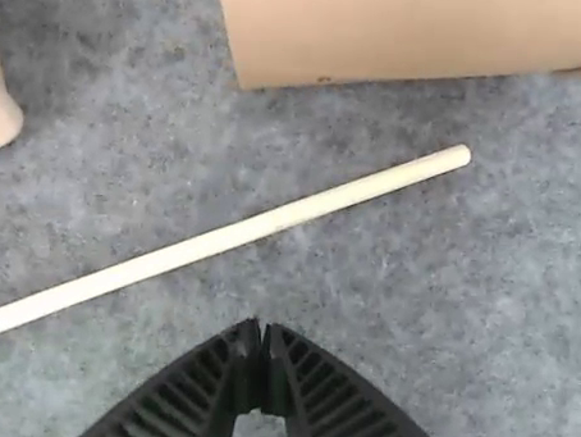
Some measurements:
- In terms of distance to the camera, which is greater: the surface at <143, 205> or the surface at <321, 420>? Reply in plain English.
- The surface at <143, 205> is more distant.
- In terms of distance to the camera, which is greater: the surface at <14, 428> or the surface at <87, 37>? Reply in plain English.
- The surface at <87, 37> is more distant.
- What distance is there between the surface at <475, 181> and the surface at <141, 363>, in m? Reply in plain English.
- approx 0.103 m
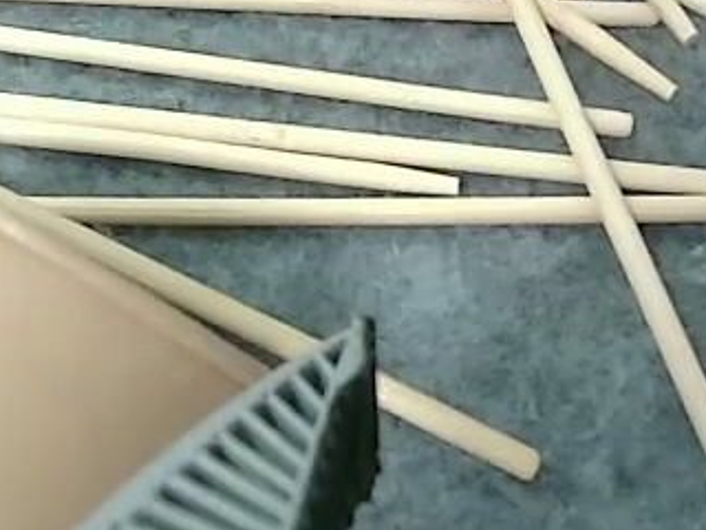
- What distance is there between the surface at <261, 469> and the surface at <640, 345>, in m? Reply in plain English.
- approx 0.109 m
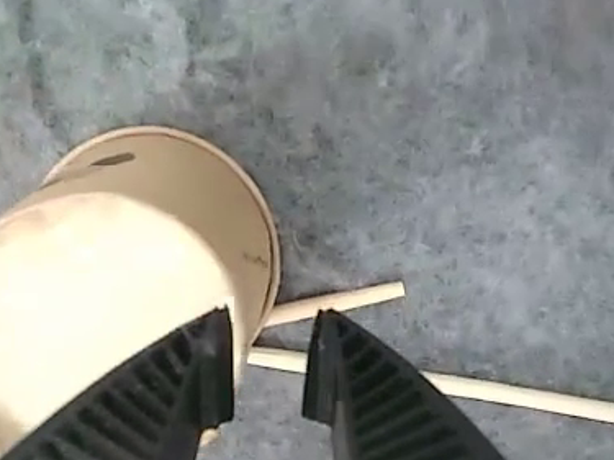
- What distance is there between the surface at <162, 387> and the surface at <302, 365>, in m? Reply in plain English.
- approx 0.116 m
